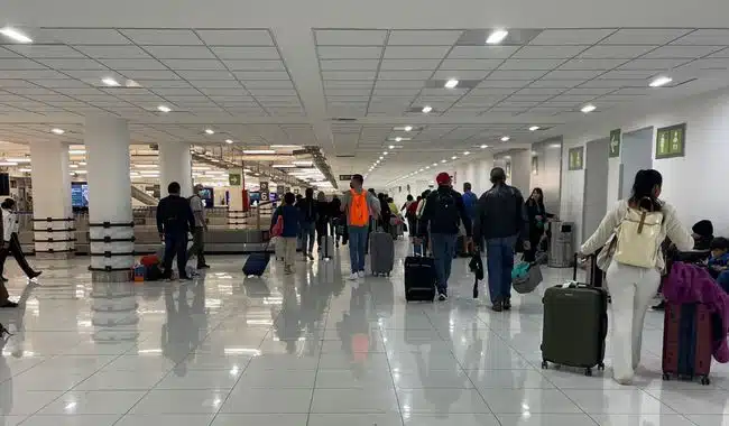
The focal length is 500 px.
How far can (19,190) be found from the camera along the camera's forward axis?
31609 mm

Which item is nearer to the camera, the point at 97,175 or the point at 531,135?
the point at 97,175

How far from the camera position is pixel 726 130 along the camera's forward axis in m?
7.64

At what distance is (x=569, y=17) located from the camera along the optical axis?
4836 millimetres

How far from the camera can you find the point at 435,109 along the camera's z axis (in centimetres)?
1016

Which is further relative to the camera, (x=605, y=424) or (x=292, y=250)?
(x=292, y=250)

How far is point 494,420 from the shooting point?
3432 mm

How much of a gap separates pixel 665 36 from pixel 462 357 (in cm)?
408

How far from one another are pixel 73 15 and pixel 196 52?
139 centimetres

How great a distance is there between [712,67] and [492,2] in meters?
4.04

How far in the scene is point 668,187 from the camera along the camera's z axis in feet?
29.6

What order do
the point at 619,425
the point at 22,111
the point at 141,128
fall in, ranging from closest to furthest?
the point at 619,425 < the point at 22,111 < the point at 141,128

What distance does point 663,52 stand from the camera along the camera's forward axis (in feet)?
19.6

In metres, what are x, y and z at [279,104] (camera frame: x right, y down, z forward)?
(-1.62, -2.07, 9.47)

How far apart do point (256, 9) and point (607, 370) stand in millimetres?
4616

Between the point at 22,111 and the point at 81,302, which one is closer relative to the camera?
the point at 81,302

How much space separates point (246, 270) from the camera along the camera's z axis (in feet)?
32.7

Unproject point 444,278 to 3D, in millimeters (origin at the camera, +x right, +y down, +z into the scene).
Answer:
(1221, 999, 7555)

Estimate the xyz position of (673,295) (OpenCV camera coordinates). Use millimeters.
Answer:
(2594, 692, 4164)

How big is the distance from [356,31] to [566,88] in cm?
452

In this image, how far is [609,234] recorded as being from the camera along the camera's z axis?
4.26 meters

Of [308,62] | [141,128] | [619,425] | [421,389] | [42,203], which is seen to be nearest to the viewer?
[619,425]

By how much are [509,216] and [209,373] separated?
13.6 feet
